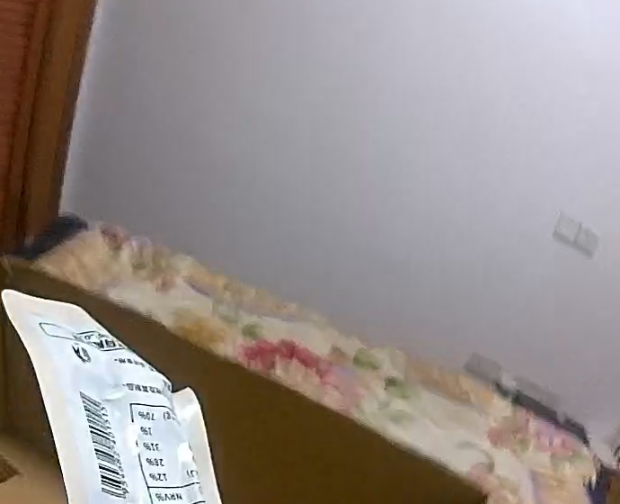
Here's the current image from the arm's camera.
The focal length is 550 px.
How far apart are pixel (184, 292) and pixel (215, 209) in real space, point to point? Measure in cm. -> about 93.7 centimeters
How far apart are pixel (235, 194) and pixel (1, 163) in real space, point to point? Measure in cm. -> about 109.0 centimeters
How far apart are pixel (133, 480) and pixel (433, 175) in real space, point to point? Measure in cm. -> about 192.1 centimeters
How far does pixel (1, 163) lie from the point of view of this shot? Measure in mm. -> about 1085 millimeters
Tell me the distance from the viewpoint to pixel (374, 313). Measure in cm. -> about 209.2 centimeters
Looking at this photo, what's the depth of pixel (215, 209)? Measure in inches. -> about 84.2 inches
